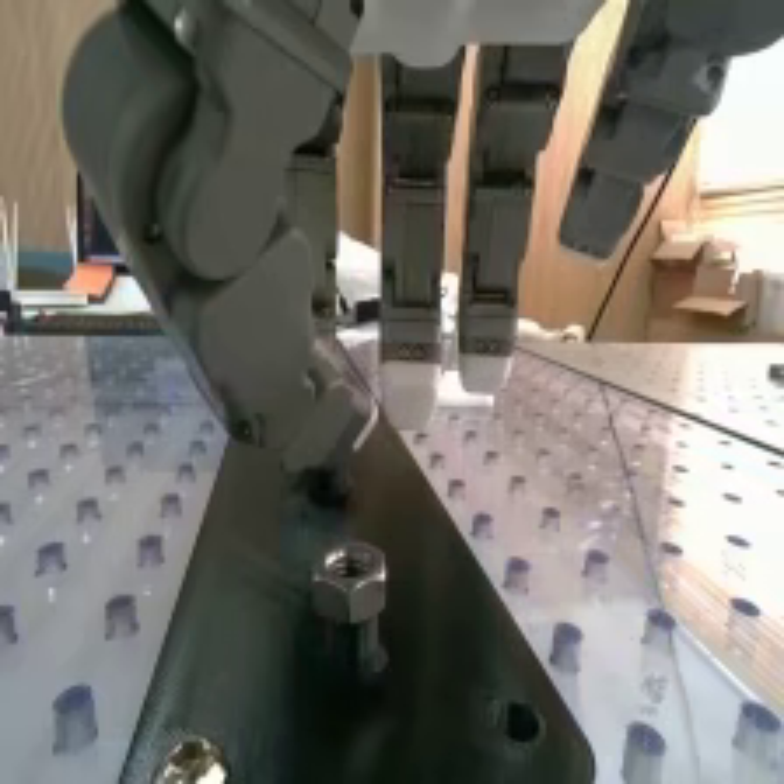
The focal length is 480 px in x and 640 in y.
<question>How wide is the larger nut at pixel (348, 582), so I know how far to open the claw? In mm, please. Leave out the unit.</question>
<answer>12</answer>
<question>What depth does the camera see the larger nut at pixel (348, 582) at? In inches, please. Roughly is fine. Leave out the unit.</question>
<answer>3</answer>
